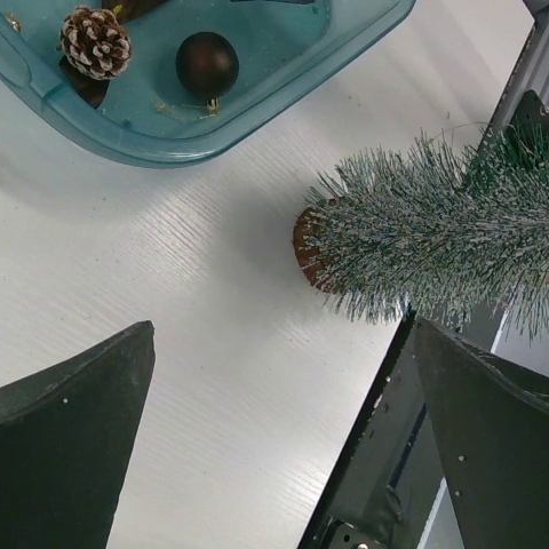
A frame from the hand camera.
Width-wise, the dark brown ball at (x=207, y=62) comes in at 4.6 centimetres.
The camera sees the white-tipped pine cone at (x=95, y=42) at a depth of 29.3 centimetres.
